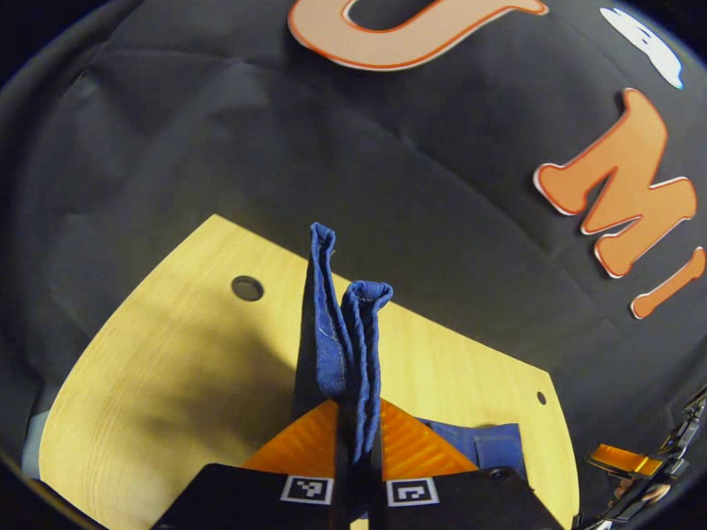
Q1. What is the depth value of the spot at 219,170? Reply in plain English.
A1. The spot at 219,170 lies at roughly 18.6 inches from the camera.

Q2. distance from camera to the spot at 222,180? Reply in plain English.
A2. The spot at 222,180 appears at a camera distance of 19.3 inches.

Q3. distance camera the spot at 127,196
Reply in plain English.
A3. The distance from the camera to the spot at 127,196 is 16.8 inches.

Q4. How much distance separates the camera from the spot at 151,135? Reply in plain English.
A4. In camera coordinates, the spot at 151,135 has a depth of 14.9 inches.

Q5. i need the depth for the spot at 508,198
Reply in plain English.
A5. The estimated depth of the spot at 508,198 from the camera is 16.1 inches.

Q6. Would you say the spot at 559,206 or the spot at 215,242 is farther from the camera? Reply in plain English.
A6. Comparing the spot at 559,206 with the spot at 215,242, the object at greater depth is the spot at 215,242.

